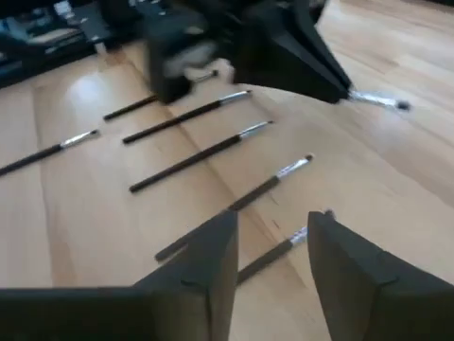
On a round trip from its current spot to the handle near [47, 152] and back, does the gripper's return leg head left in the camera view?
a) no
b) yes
a) no
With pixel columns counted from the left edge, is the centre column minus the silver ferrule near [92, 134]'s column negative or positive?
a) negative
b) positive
b) positive
